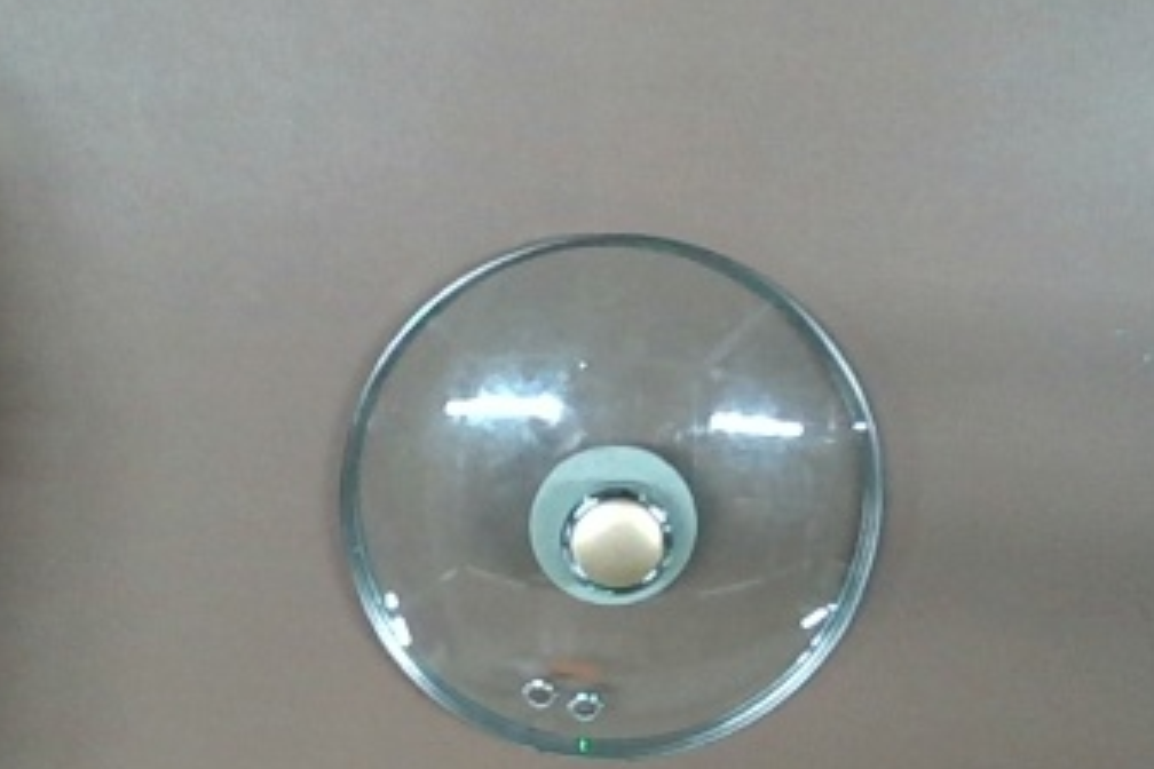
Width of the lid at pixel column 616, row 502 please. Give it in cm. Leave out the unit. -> 24.0
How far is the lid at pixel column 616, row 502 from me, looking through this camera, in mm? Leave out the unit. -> 542
